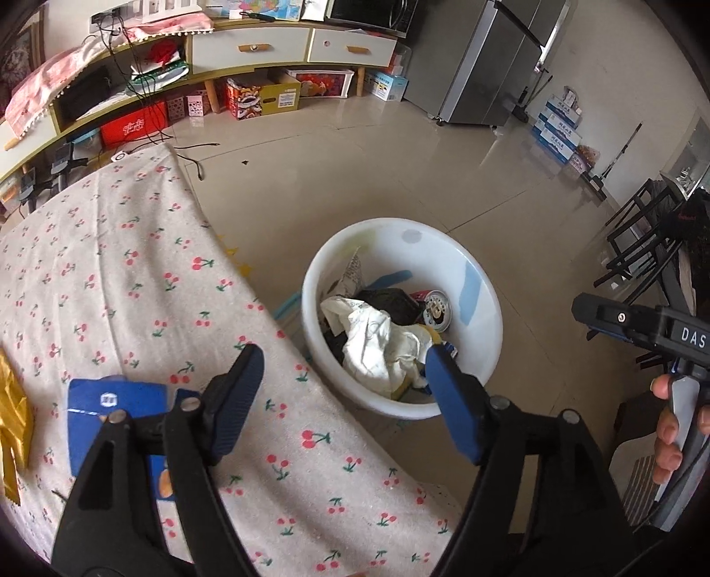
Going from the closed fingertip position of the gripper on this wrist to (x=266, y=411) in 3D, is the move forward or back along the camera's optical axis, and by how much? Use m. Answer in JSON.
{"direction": "forward", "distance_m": 0.019}

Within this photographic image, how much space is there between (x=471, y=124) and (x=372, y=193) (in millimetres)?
1257

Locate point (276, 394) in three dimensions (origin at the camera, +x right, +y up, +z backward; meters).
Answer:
(-0.042, -0.072, -0.157)

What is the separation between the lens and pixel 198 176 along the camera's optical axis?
676 millimetres

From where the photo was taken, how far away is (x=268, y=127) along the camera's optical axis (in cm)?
88.0

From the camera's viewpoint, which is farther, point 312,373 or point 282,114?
point 282,114

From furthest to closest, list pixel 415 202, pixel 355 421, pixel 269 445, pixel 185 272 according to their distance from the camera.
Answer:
pixel 415 202, pixel 185 272, pixel 355 421, pixel 269 445

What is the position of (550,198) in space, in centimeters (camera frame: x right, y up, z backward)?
(118.0, 45.8, -117.9)

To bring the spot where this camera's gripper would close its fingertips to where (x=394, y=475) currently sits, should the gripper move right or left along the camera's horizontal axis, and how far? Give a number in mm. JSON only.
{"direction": "right", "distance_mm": 33}

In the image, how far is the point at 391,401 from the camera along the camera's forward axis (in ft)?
0.59

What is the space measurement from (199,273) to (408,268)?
0.23m

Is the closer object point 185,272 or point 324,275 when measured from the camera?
point 185,272

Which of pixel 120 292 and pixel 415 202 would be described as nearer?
pixel 120 292

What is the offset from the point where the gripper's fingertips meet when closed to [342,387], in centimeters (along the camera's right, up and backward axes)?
(-0.1, -4.0, -4.7)

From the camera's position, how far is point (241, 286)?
0.626 feet

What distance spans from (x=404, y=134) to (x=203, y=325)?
3.867ft

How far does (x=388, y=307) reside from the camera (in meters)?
0.26

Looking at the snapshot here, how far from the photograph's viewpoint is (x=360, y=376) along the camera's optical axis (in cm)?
19.1

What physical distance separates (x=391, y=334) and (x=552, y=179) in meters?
1.98

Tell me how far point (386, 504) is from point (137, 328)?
203 millimetres

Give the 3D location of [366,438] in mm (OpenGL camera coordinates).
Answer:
(15, -102, -154)

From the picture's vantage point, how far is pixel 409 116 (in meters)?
1.21

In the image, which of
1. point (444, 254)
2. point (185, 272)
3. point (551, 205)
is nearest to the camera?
point (185, 272)

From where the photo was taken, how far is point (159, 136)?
29.75 inches

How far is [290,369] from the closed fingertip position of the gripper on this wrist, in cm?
5.5

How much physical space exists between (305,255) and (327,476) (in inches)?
20.10

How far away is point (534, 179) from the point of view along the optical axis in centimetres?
124.9
